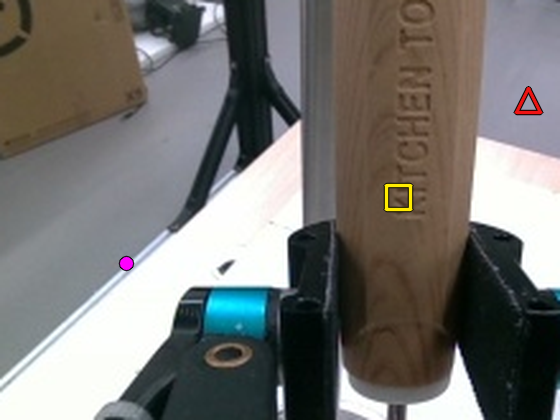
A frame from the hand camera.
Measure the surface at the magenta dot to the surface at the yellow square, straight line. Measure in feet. about 4.6 ft
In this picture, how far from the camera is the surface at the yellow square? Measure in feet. about 0.3 ft
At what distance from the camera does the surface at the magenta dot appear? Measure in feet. about 4.7 ft
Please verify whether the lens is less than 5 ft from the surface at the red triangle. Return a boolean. false
